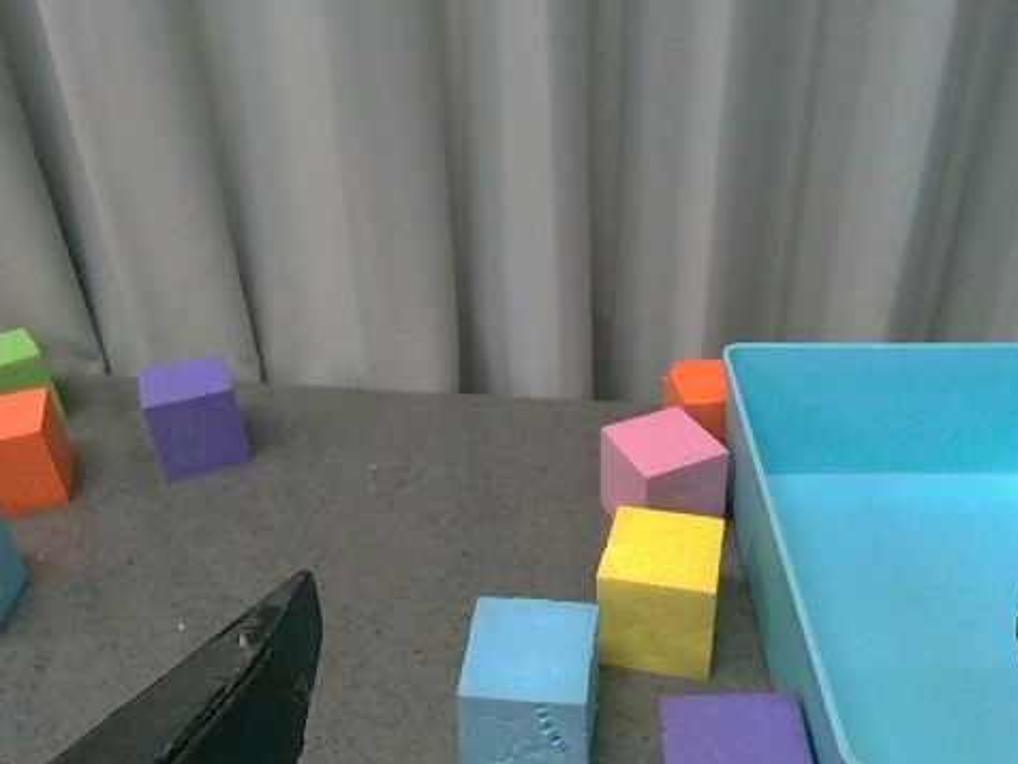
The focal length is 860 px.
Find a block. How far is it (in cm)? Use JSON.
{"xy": [527, 683], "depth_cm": 37.8}
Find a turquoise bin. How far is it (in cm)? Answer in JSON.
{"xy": [912, 478], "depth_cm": 60.3}
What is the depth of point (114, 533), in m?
0.557
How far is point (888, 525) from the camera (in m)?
0.556
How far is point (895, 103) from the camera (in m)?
0.580
